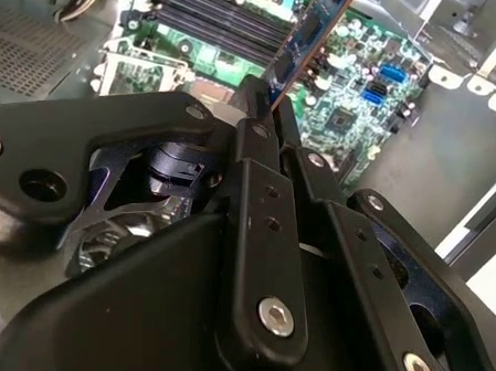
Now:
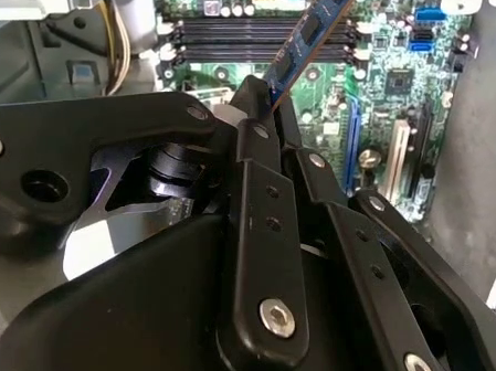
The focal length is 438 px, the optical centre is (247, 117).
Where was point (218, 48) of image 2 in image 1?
[193, 20]
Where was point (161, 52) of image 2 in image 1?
[136, 0]
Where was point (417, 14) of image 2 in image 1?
[381, 68]
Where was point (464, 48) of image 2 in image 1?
[406, 113]
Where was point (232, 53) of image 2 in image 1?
[205, 32]
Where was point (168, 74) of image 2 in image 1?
[132, 25]
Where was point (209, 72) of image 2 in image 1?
[173, 40]
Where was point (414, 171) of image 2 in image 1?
hidden
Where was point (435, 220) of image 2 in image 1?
hidden
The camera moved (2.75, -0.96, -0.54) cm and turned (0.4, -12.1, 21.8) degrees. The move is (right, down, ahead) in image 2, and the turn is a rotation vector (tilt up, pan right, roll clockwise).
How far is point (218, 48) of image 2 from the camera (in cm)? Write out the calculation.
Match in image 1: (193, 20)
Lens distortion: small
Without the rotation = (193, 20) rotated by (-0.4, 12.1, -21.8) degrees = (252, 34)
Shift in x = 252 - 218 = 34 px
Pixels from centre = 252 - 247 = 5 px
Depth = (focal length · move right - pixels from centre · move ahead) / shift = (438 · 2.75 - 5 · (-0.54)) / 34 = (1204.5 - (-2.7)) / 34 = 1207.2 / 34 = 35.5 cm
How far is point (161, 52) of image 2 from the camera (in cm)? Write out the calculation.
Match in image 1: (136, 0)
Lens distortion: small
Without the rotation = (136, 0) rotated by (-0.4, 12.1, -21.8) degrees = (196, 38)
Shift in x = 196 - 161 = 35 px
Pixels from centre = 196 - 247 = -51 px
Depth = (focal length · move right - pixels from centre · move ahead) / shift = (438 · 2.75 - (-51) · (-0.54)) / 35 = (1204.5 - 27.54) / 35 = 1176.96 / 35 = 33.6 cm
